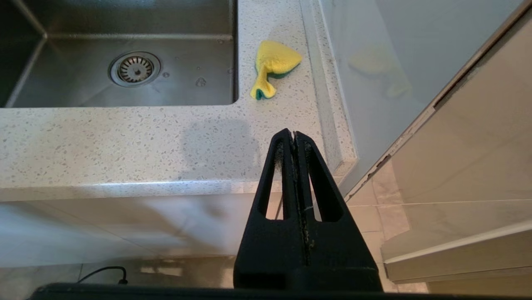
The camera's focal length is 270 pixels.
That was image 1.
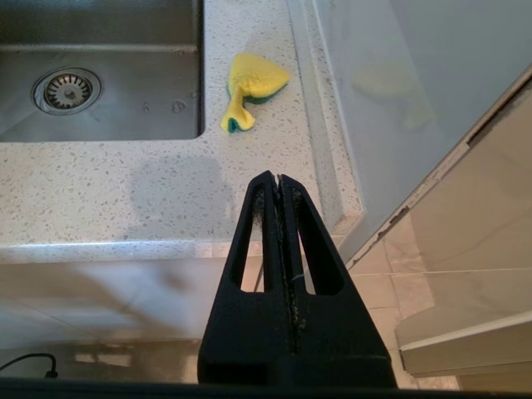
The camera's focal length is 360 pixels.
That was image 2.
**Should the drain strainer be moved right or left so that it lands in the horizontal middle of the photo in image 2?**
Right.

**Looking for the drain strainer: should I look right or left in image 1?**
Left.

